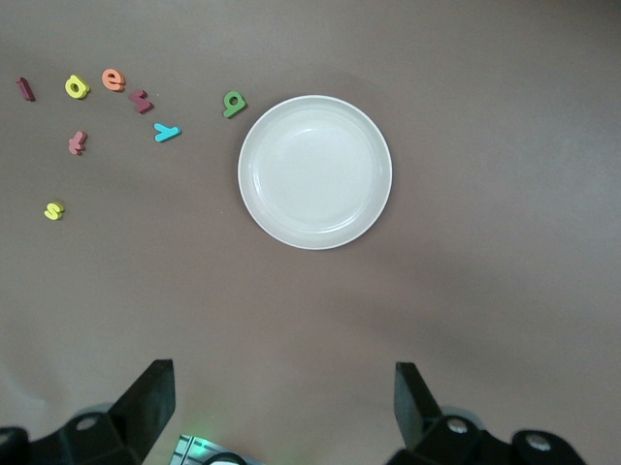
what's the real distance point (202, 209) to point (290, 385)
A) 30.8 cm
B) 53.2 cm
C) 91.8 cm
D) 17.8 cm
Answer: A
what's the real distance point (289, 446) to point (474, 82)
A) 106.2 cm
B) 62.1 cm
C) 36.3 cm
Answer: B
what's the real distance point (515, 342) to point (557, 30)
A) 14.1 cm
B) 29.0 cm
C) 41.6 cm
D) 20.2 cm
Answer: C
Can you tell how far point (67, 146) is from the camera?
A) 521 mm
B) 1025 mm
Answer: A
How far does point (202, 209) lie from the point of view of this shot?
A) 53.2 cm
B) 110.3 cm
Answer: A
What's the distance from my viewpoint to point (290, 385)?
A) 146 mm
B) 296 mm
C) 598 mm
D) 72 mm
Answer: C
